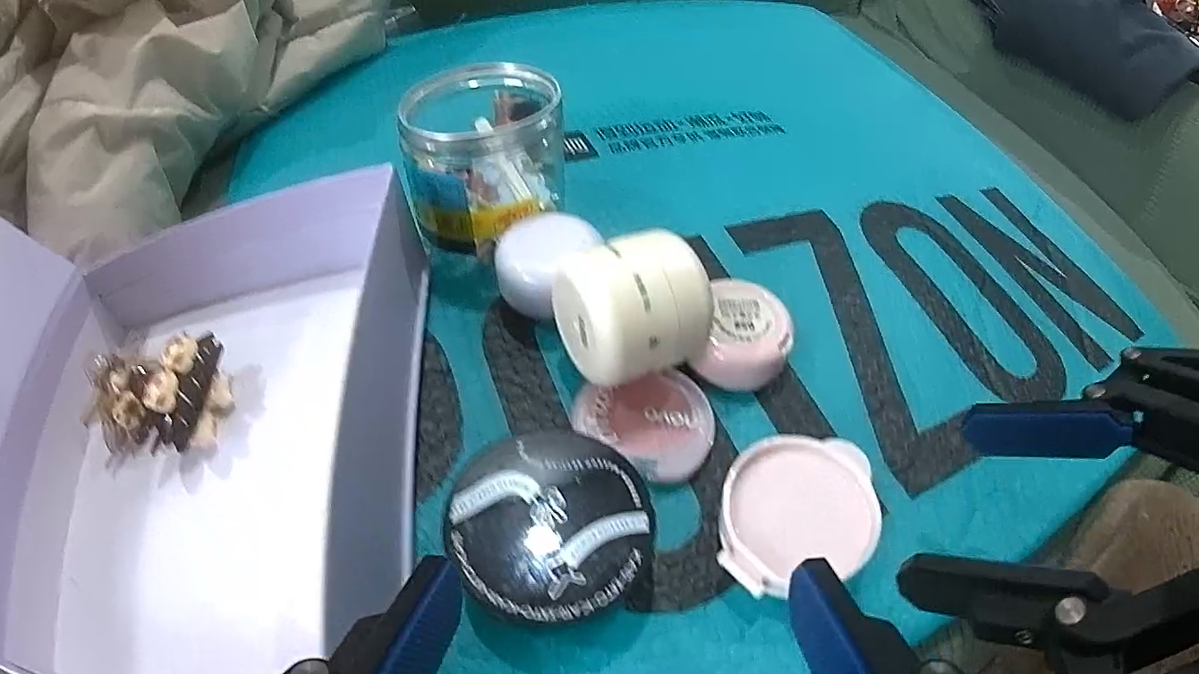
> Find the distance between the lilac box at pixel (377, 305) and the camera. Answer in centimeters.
about 17.9 cm
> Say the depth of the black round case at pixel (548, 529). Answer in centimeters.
about 16.1 cm
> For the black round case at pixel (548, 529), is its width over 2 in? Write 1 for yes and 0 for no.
1
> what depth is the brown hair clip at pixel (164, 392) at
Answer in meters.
about 0.165 m
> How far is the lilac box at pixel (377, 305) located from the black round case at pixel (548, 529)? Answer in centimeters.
about 9.9 cm
